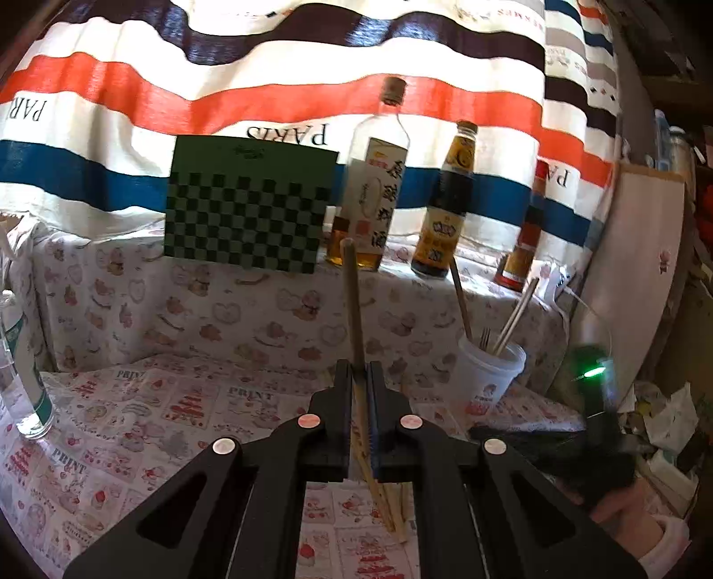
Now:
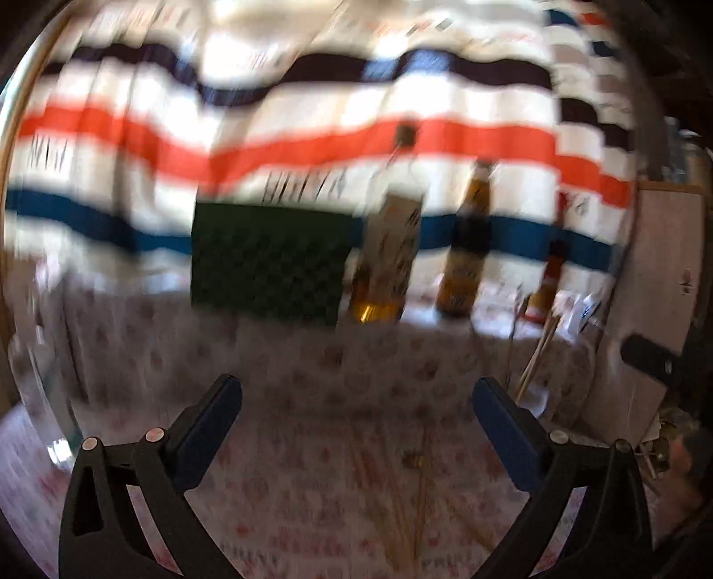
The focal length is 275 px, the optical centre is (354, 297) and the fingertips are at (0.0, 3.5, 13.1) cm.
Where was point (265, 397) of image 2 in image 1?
[237, 351]
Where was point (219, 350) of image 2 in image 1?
[190, 304]
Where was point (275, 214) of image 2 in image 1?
[255, 157]
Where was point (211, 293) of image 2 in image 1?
[184, 240]
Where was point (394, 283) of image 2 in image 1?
[374, 230]
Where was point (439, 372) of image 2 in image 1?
[416, 328]
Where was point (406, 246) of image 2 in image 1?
[388, 196]
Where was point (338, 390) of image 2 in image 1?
[312, 343]
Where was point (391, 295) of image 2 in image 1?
[371, 243]
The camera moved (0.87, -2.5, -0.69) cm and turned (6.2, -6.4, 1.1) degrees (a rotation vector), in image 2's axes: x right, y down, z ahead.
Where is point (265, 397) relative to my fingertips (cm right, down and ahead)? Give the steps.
Match in image 1: (237, 351)
Lens distortion: too large to triangulate
Depth by eye ≈ 34.0 cm
Right of the camera ≈ -12.0 cm
Down from the camera ≈ 13.5 cm
Offset = (right, down, depth) − fingertips = (-12.0, 13.5, 34.0) − (0.0, 3.5, 13.1) = (-12.0, 10.0, 20.9) cm
If I closed now, would that point be between the fingertips? no
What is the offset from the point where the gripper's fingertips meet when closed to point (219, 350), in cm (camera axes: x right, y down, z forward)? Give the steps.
Match in image 1: (190, 304)
Lens distortion: too large to triangulate
Depth by eye ≈ 30.9 cm
Right of the camera ≈ -17.0 cm
Down from the camera ≈ 6.6 cm
Offset = (right, down, depth) − fingertips = (-17.0, 6.6, 30.9) − (0.0, 3.5, 13.1) = (-17.0, 3.1, 17.8) cm
If I closed now, would that point be between the fingertips? no
